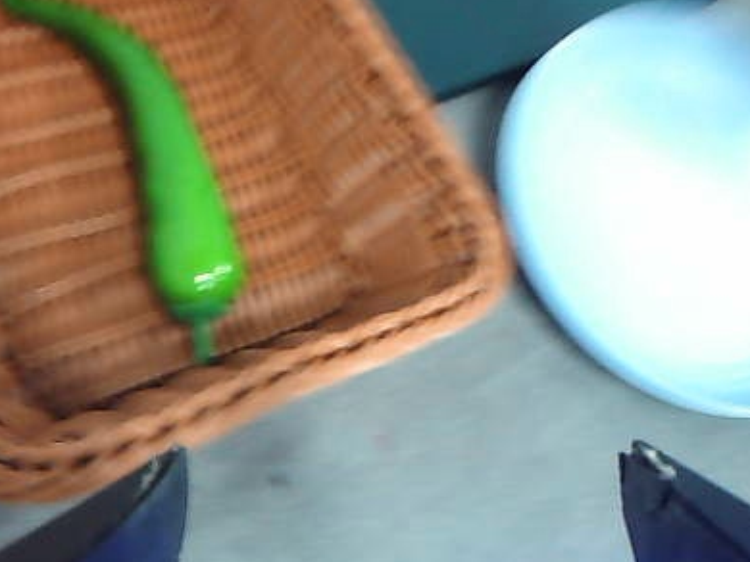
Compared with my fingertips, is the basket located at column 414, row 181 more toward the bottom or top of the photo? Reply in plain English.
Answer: The basket located at column 414, row 181 is closer to the top edge than the fingertips.
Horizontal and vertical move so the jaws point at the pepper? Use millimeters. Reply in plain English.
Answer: Move 87 millimeters to the left and 8 millimeters up.
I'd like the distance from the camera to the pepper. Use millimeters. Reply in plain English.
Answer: 310 millimeters, roughly.
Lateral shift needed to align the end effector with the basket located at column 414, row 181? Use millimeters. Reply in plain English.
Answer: Maybe 2 millimeters to the right.
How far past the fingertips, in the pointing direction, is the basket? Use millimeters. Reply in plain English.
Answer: Still 206 millimeters.
